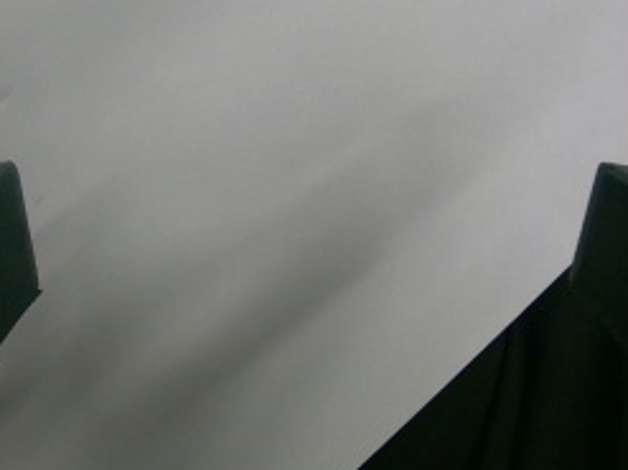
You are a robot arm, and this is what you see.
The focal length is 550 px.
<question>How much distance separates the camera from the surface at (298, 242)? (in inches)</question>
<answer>4.9 inches</answer>
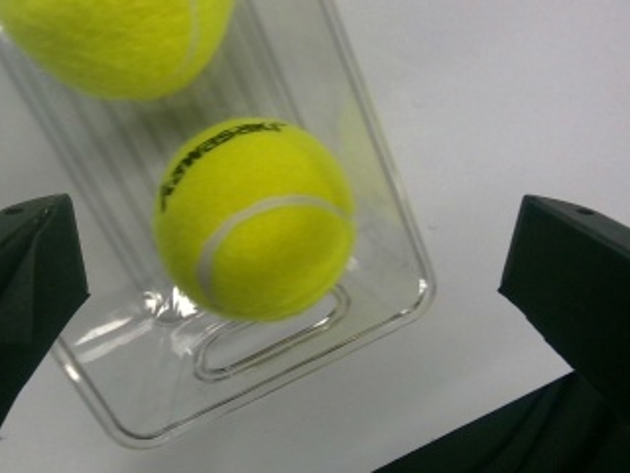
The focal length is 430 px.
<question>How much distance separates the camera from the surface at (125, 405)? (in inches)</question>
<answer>7.4 inches</answer>
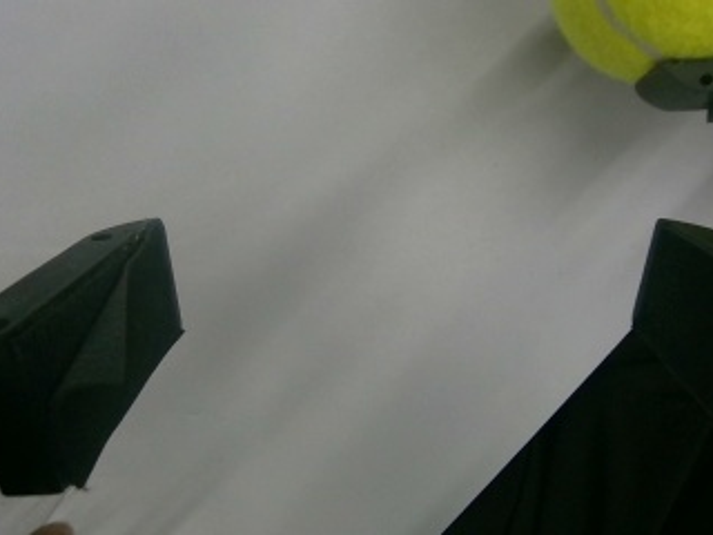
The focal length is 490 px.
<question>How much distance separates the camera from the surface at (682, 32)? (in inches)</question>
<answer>4.4 inches</answer>
